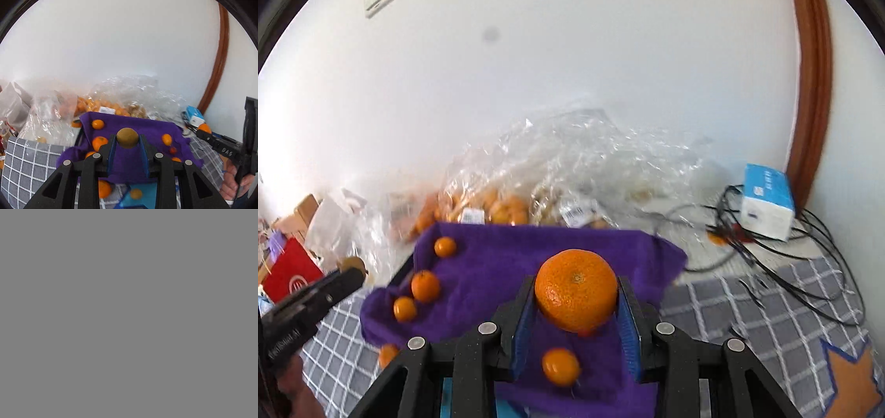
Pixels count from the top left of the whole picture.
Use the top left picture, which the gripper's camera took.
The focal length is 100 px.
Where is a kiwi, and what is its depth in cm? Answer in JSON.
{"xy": [127, 139], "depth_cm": 11.1}
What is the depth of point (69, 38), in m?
0.250
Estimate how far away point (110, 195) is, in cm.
14.8
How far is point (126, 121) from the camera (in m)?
0.331
